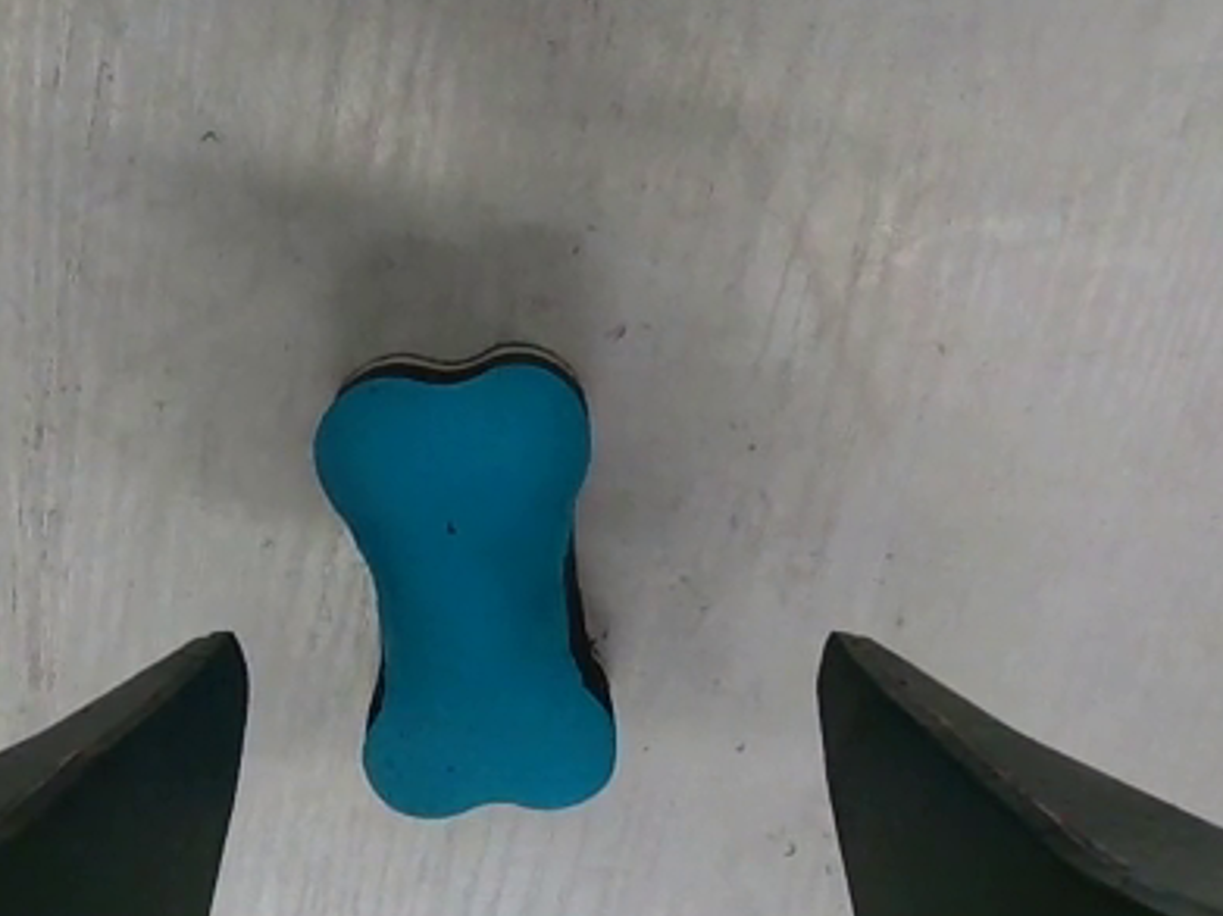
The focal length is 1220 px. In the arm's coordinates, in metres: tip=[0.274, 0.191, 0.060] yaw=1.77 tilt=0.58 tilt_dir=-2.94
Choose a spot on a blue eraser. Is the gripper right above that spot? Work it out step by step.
Blue eraser: at (448, 464)
Spot straight below the gripper: (529, 582)
Error right in the image ~ -0.012 m
Error up in the image ~ 0.019 m
Image right, in the arm's axes = (cos(yaw), sin(yaw)) = (cos(1.77), sin(1.77)) = (-0.198, 0.980)
Image up, in the arm's axes = (-sin(yaw), cos(yaw)) = (-0.980, -0.198)
Move = error right * image right + error up * image up = -0.012 * (-0.198, 0.980) + 0.019 * (-0.980, -0.198) = (-0.016, -0.016) m
Target = tip + move = (0.274, 0.191) + (-0.016, -0.016) = (0.258, 0.175) m
Distance to move = sqrt((-0.016)**2 + (-0.016)**2) = 0.023 m
Lined up (within 0.02 m)? 0.023 >= 0.02, so no
